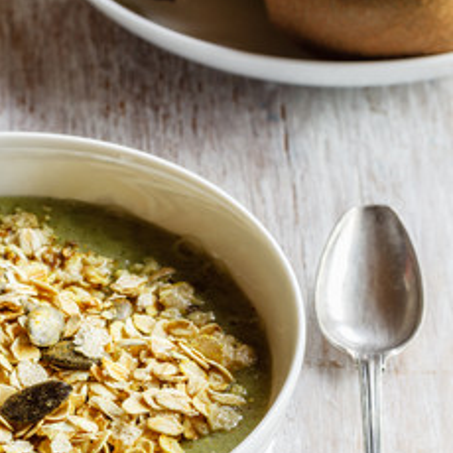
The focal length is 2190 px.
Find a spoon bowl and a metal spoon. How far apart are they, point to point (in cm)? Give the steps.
Spoon bowl: pixel (369, 284), depth ≈ 62.7 cm
Metal spoon: pixel (371, 335), depth ≈ 61.5 cm
Difference across the image ≈ 1.4 cm
Depth difference = 62.7 - 61.5 = 1.2 cm
Total distance = √(difference across the image² + depth difference²) = √(1.4² + 1.2²) = 1.8 cm
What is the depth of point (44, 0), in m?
0.756
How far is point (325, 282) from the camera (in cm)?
62.8
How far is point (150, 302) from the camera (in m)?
0.586
